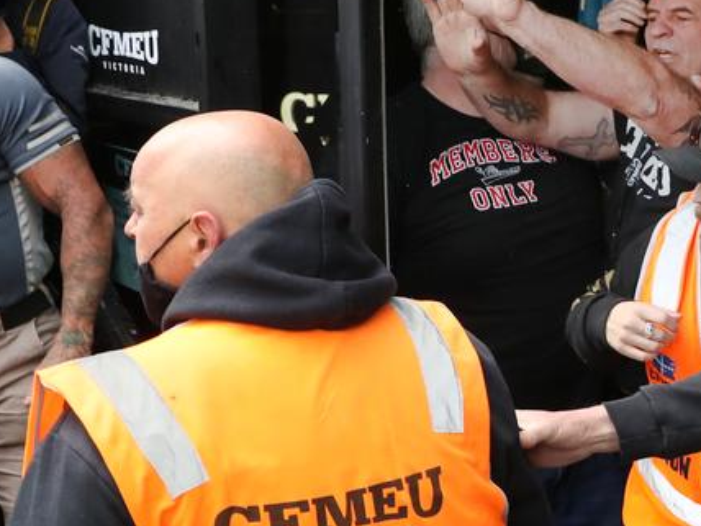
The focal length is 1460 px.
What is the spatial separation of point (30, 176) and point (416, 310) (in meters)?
1.97

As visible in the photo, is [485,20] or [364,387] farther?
[485,20]

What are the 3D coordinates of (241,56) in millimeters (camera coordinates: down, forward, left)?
(-500, 3541, 264)

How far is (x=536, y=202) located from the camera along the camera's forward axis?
393 centimetres

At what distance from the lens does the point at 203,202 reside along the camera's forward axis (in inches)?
81.4

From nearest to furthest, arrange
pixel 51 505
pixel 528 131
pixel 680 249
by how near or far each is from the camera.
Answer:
pixel 51 505 → pixel 680 249 → pixel 528 131

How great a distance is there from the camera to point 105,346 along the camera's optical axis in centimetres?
449

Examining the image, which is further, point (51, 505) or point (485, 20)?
point (485, 20)

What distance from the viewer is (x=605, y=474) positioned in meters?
4.03

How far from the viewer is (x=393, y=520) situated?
199 centimetres

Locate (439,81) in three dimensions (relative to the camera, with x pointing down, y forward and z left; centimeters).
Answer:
(-50, 403, -25)

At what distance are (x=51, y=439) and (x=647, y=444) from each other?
1.10 m

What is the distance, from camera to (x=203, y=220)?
6.76 feet

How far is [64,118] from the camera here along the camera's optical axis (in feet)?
12.9

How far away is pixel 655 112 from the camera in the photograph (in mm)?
3529

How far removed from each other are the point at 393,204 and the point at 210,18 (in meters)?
0.74

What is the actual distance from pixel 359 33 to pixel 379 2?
84 millimetres

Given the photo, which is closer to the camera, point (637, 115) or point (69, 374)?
point (69, 374)

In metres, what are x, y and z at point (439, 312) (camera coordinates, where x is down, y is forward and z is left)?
(0.07, 2.19, -0.13)

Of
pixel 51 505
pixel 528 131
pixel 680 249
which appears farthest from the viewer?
pixel 528 131

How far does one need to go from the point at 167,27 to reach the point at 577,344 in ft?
4.52

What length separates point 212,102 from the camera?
3585 mm

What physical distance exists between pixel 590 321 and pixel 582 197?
724 millimetres
